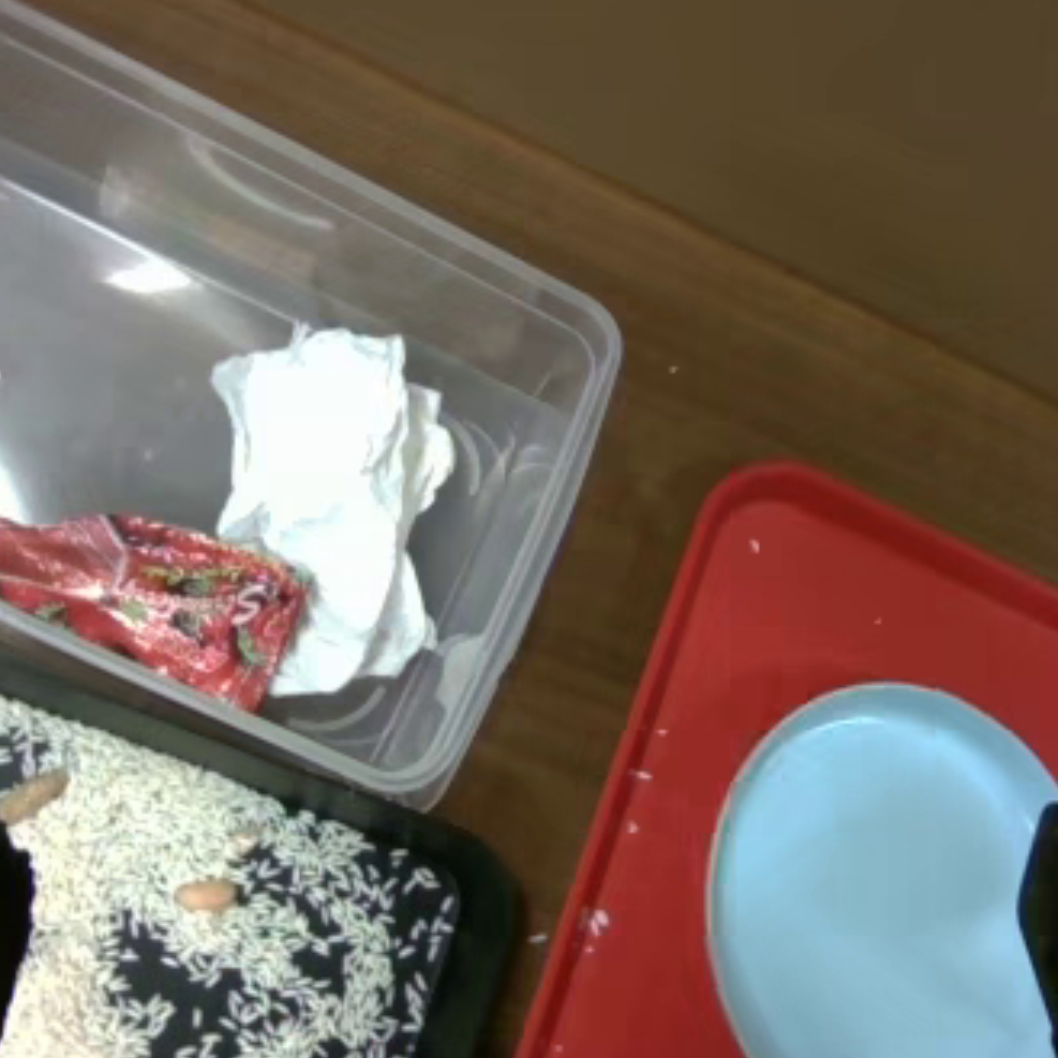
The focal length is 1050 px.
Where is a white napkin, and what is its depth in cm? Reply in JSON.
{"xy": [332, 471], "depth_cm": 38.9}
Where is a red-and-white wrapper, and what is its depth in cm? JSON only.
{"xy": [123, 590], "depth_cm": 37.7}
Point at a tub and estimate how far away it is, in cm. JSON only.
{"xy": [557, 342], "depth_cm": 39.9}
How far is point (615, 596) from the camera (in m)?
0.454
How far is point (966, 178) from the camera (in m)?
0.457
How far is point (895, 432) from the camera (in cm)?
52.3
